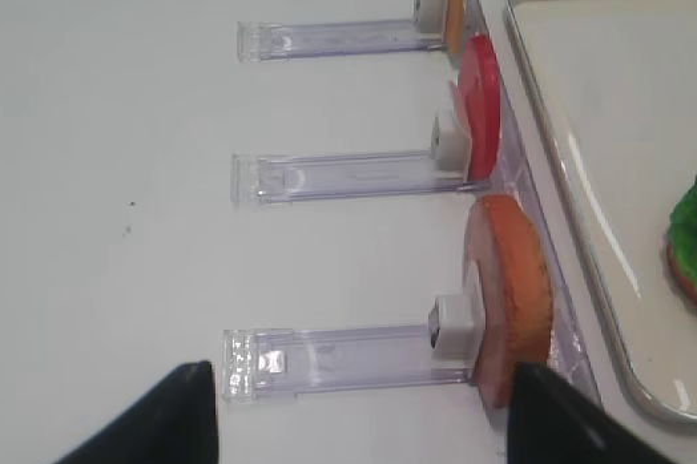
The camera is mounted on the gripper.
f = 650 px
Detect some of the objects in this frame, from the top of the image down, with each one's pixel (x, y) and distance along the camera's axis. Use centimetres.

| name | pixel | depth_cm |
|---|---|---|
| clear plastic dispenser rack | [460, 154] | 38.4 |
| toy burger bun | [504, 245] | 26.4 |
| clear plastic dispenser rack | [258, 364] | 33.8 |

